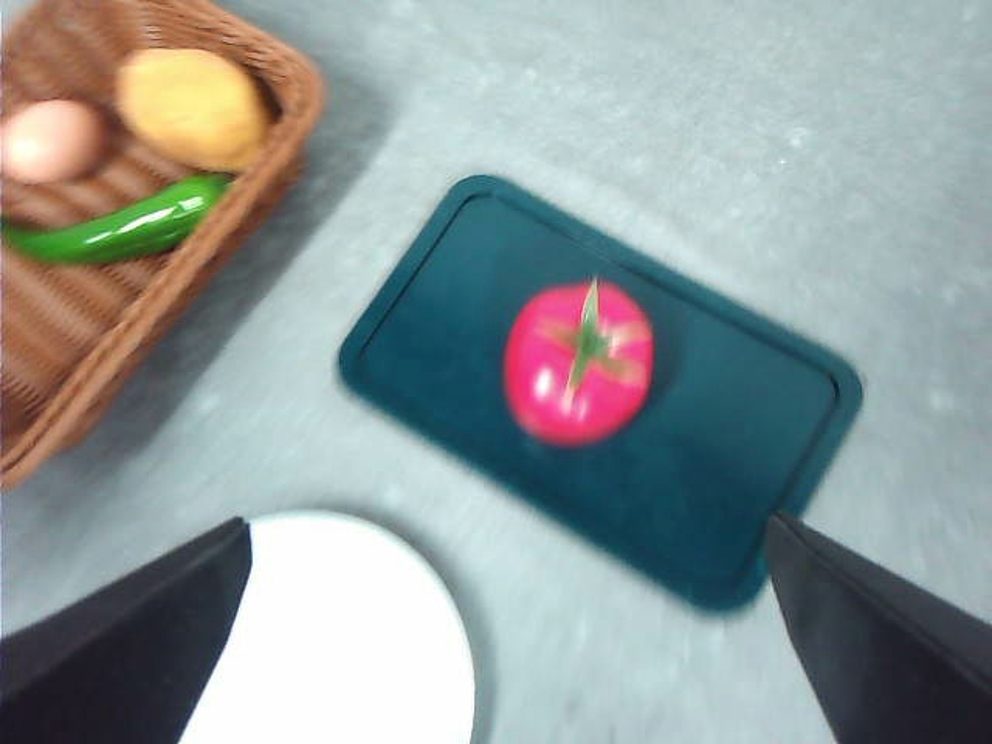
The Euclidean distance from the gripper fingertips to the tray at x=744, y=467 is 28.5 centimetres.
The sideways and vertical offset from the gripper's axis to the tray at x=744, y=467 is 12.7 centimetres right and 11.4 centimetres down.
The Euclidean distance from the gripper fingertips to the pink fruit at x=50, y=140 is 41.3 centimetres.
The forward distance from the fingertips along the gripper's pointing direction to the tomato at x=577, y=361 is 20.6 centimetres.
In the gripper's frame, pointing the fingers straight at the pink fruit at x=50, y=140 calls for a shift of 26.1 centimetres left and 5.0 centimetres up.
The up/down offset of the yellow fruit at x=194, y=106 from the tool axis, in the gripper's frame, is 6.8 centimetres up.
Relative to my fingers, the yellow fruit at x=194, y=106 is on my left.
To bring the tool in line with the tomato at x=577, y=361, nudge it right.
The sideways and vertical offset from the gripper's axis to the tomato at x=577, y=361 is 3.2 centimetres right and 4.4 centimetres down.
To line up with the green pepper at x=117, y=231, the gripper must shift left.
